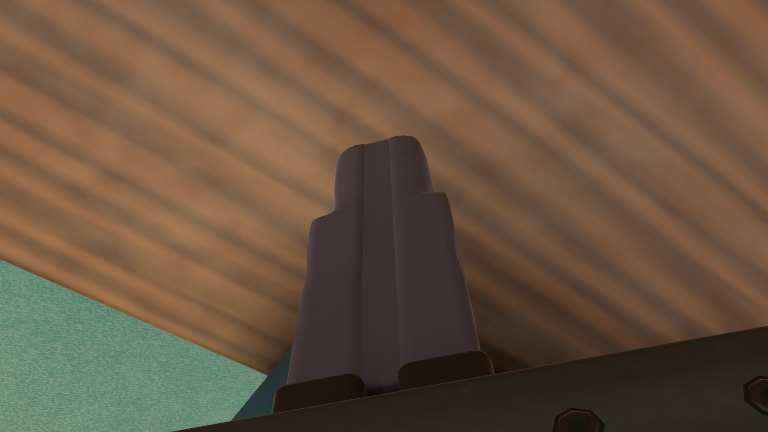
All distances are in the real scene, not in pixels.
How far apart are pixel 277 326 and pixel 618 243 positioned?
0.480ft

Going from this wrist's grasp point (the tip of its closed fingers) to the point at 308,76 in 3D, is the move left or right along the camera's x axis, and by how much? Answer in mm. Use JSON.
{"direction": "left", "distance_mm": 27}

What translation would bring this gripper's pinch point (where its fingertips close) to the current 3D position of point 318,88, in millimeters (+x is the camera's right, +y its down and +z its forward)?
(-24, -37, 55)

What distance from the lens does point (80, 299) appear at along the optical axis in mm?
1262

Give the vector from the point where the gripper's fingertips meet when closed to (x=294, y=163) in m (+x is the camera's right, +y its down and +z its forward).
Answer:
(-0.034, -0.012, 0.070)

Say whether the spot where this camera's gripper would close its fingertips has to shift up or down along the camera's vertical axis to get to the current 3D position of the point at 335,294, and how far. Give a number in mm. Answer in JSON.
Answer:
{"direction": "down", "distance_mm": 19}

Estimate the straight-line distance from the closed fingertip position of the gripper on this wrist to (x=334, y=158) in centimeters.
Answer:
7.4

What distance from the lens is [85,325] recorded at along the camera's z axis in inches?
51.22

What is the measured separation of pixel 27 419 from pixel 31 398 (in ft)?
0.261

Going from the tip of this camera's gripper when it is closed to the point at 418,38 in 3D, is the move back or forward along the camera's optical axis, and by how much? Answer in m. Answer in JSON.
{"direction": "forward", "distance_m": 0.046}

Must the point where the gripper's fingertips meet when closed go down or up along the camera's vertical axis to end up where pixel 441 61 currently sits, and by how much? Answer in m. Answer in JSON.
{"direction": "up", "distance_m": 0.045}

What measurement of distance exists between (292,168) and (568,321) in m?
0.138

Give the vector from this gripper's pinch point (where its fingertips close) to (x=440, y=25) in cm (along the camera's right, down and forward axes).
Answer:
(1.7, -5.5, 4.4)

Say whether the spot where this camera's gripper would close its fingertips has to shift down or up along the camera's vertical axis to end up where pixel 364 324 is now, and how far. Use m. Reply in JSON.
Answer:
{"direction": "down", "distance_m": 0.023}

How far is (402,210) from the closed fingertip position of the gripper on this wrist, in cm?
3.8

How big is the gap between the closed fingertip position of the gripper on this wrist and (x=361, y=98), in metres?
0.067

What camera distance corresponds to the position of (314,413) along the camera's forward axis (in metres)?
0.068

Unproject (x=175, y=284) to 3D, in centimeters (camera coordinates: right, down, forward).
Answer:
(-8.6, 2.8, 25.3)

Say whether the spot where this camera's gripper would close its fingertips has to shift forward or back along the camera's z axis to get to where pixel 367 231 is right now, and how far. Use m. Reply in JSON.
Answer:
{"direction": "back", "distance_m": 0.039}

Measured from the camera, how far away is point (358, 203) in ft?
0.401
